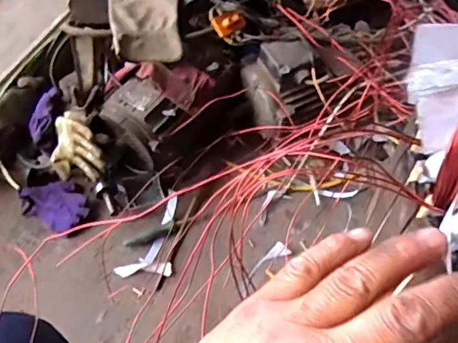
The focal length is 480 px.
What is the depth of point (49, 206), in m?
0.92
